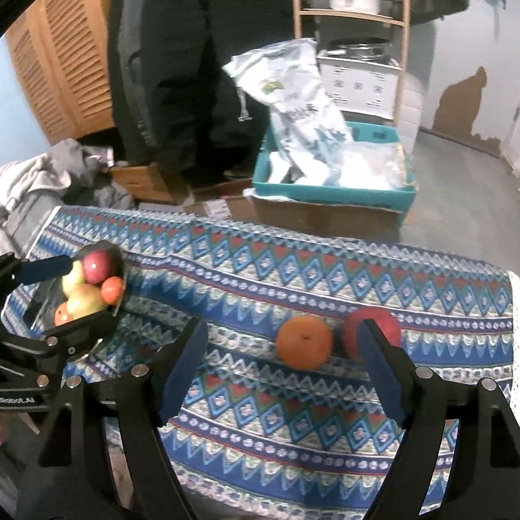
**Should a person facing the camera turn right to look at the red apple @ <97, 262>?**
yes

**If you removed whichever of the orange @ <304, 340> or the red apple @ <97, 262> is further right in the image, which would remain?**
the red apple

